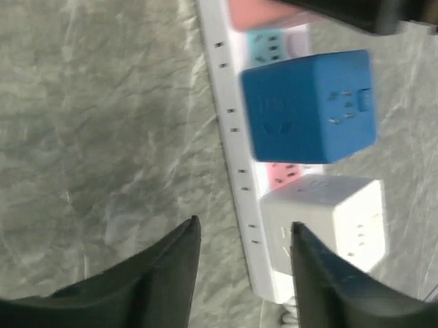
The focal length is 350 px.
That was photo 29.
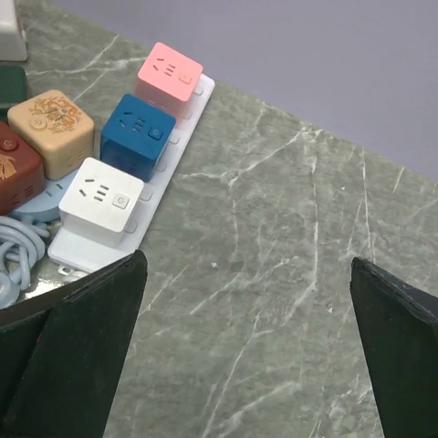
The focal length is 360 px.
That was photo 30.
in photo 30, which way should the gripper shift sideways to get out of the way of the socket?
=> right
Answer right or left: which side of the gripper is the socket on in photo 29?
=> right
